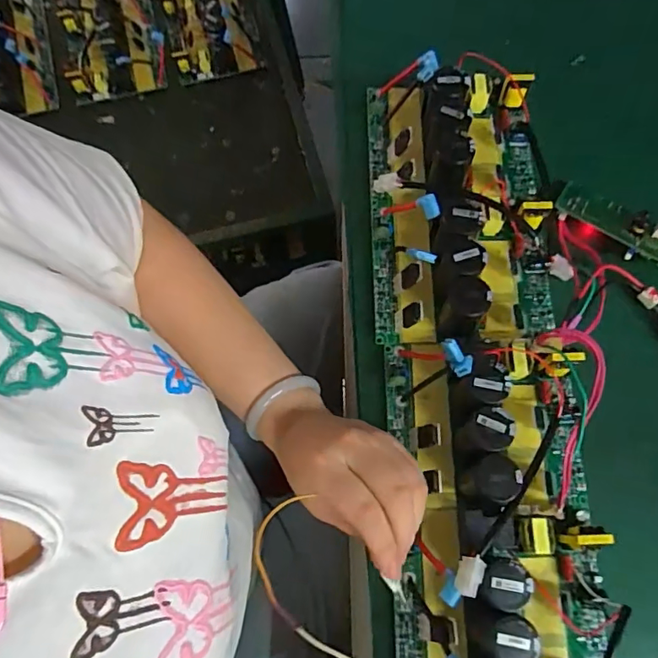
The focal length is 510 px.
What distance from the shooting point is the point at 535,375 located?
1.203 feet

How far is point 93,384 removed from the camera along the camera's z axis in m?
0.242

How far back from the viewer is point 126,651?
0.224m

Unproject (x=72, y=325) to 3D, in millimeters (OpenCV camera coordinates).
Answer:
(-117, 0, 244)

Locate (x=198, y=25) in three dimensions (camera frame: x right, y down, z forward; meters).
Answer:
(-0.198, -0.461, 0.855)

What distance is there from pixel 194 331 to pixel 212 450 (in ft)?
0.364

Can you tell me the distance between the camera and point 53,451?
0.214 metres

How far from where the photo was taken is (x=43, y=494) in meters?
0.209

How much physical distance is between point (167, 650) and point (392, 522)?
0.428ft

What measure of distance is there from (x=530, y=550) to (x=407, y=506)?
0.096 metres

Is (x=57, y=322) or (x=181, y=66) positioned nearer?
(x=57, y=322)

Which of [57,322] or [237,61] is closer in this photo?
[57,322]

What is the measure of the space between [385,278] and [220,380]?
0.491 ft

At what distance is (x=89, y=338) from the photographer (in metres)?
0.249

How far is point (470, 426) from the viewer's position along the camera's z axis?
1.042 ft

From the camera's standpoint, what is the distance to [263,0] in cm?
90.5

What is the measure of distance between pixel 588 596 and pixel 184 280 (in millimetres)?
353

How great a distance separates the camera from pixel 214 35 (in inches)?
32.49

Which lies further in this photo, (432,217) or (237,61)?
(237,61)

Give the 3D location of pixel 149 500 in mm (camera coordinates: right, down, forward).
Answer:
(-87, 85, 248)

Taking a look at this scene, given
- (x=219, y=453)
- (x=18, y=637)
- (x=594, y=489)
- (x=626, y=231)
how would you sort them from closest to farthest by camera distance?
(x=18, y=637) → (x=219, y=453) → (x=594, y=489) → (x=626, y=231)

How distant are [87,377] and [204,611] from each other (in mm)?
132

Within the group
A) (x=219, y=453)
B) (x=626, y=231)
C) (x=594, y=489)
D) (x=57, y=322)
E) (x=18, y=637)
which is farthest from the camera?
(x=626, y=231)
